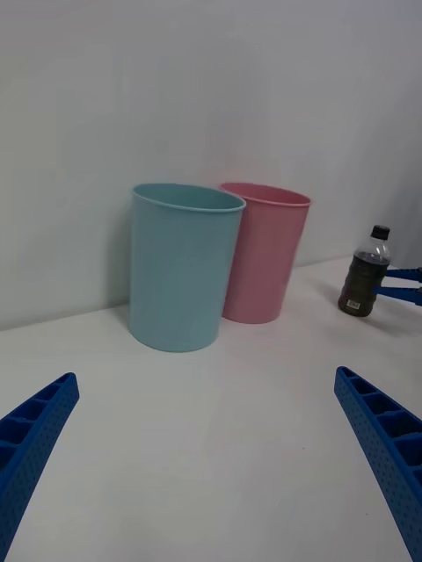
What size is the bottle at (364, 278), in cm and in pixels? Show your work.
True size ~ 18.0 cm
Edge pixels: (353, 314), (382, 227)
Size in pixels = sqrt((382 - 353)**2 + (314 - 227)**2) = 92 px
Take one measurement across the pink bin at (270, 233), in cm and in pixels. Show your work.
True size ~ 25.1 cm
Edge pixels: (265, 185), (265, 322)
Size in pixels = 322 - 185 = 137 px
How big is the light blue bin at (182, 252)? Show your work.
True size ~ 25.7 cm
Edge pixels: (174, 350), (190, 185)
Size in pixels = sqrt((190 - 174)**2 + (350 - 185)**2) = 166 px
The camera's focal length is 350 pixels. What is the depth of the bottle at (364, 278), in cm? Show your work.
Depth = focal length * true size / size in pixels = 350 * 18.0 / 92 = 68.5 cm
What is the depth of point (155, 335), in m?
0.483
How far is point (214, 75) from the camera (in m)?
0.540
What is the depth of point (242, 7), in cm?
52.8
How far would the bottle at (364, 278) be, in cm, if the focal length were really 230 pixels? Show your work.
Depth = focal length * true size / size in pixels = 230 * 18.0 / 92 = 45.0 cm
